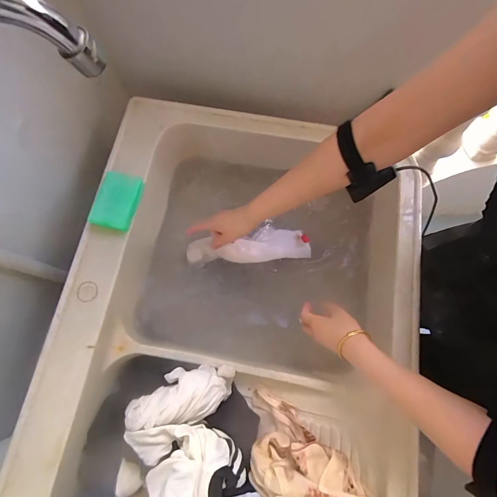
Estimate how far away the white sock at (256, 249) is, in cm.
63.3
